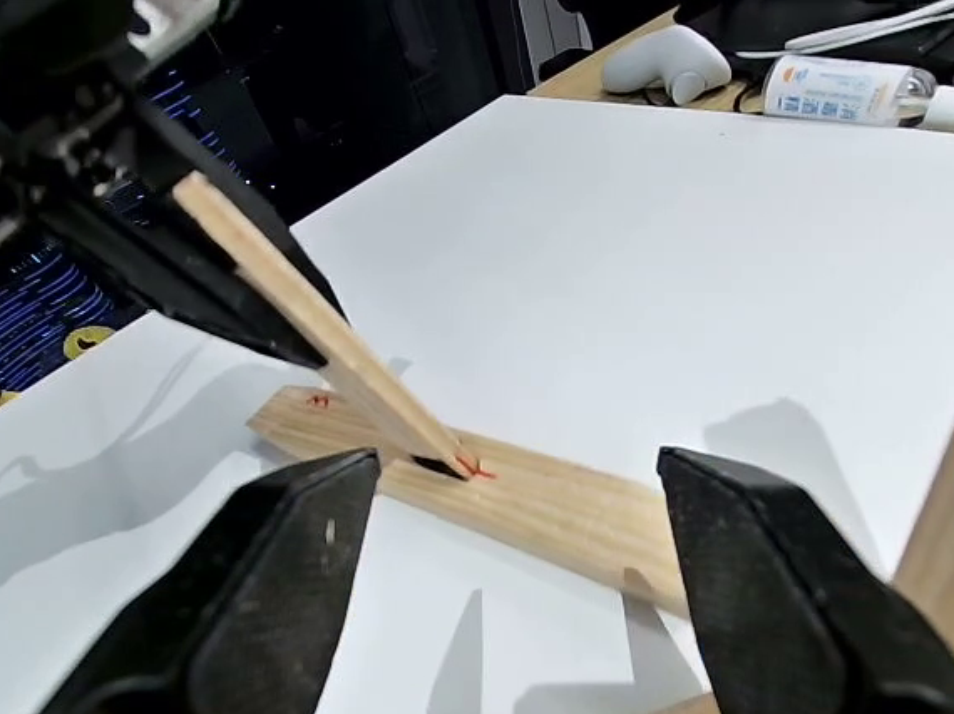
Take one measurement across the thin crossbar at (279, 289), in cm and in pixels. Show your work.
True size: about 12.7 cm
Endpoints: (178, 183), (457, 476)
Apparent size = sqrt((457 - 178)^2 + (476 - 183)^2) = 405 px
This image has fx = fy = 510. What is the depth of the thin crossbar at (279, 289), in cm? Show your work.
Depth = focal length * true size / apparent size = 510 * 12.7 / 405 = 16.0 cm
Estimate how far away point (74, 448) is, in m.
0.328
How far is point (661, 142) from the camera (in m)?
0.390
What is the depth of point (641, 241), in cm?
31.3
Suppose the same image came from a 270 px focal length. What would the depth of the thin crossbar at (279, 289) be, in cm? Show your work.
Depth = focal length * true size / apparent size = 270 * 12.7 / 405 = 8.5 cm
